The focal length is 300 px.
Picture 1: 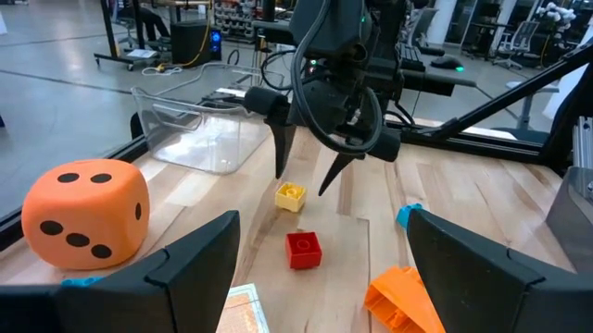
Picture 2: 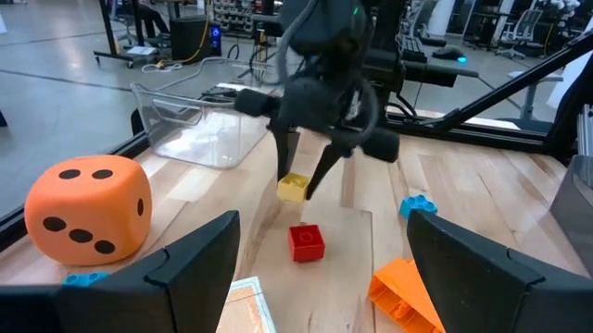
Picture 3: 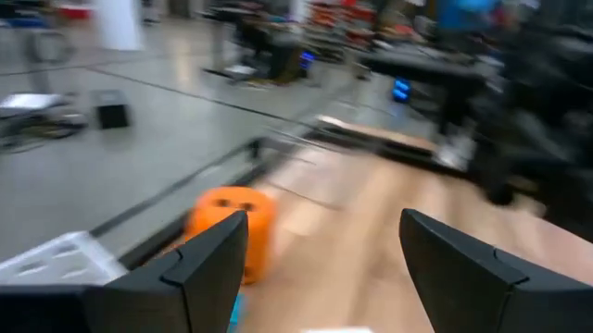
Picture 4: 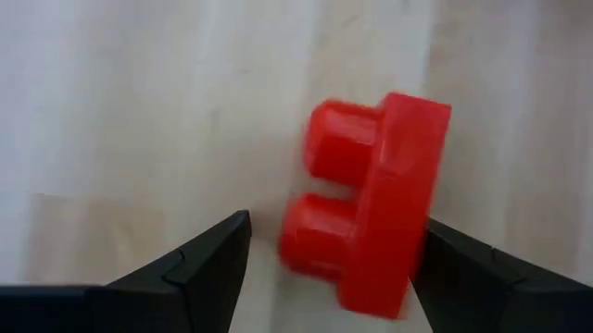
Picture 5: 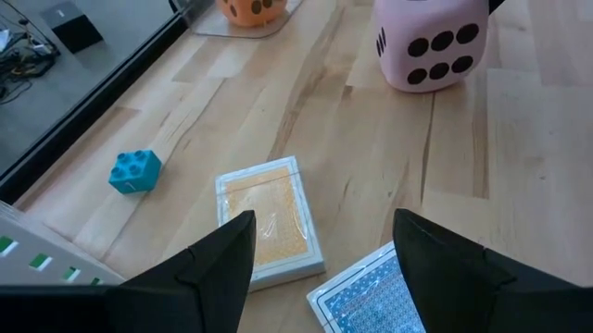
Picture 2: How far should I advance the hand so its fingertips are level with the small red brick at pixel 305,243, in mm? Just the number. 163
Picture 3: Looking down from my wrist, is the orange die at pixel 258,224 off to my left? yes
